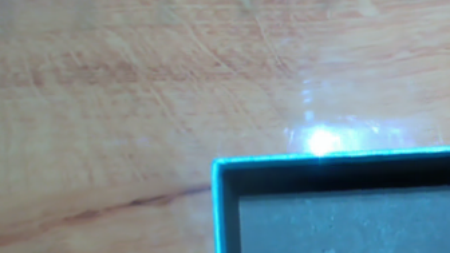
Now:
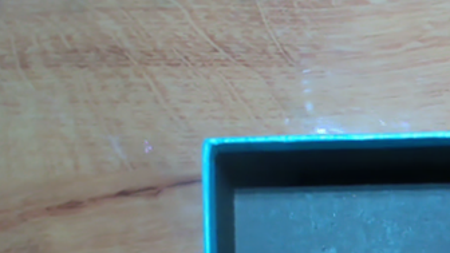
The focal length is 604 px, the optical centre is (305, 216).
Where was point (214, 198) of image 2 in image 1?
[223, 212]
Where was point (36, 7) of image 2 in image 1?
[46, 27]
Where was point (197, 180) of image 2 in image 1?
[206, 189]
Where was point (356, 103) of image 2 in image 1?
[351, 112]
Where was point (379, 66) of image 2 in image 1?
[372, 76]
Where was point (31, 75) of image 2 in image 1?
[44, 93]
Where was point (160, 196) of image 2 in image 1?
[170, 204]
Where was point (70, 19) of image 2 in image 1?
[78, 38]
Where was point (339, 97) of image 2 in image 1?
[335, 106]
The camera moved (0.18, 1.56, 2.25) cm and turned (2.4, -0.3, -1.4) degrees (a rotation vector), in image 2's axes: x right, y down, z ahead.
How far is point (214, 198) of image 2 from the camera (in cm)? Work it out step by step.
Same point in image 1: (223, 212)
Lens distortion: small
Without the rotation = (223, 212) rotated by (-2.4, 0.3, 1.4) degrees = (226, 235)
Disparity in y = 235 - 198 = 37 px
Pixels from centre = 235 - 216 = 19 px
Depth = (focal length · move down - pixels from centre · move ahead) / disparity = (604 · 1.56 - 19 · 2.25) / 37 = (942.24 - 42.75) / 37 = 899.49 / 37 = 24.3 cm
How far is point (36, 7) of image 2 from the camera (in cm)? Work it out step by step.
Same point in image 1: (46, 27)
Lens distortion: small
Without the rotation = (46, 27) rotated by (-2.4, 0.3, 1.4) degrees = (57, 49)
Disparity in y = 49 - 7 = 42 px
Pixels from centre = 49 - 216 = -167 px
Depth = (focal length · move down - pixels from centre · move ahead) / disparity = (604 · 1.56 - (-167) · 2.25) / 42 = (942.24 - (-375.75)) / 42 = 1317.99 / 42 = 31.4 cm
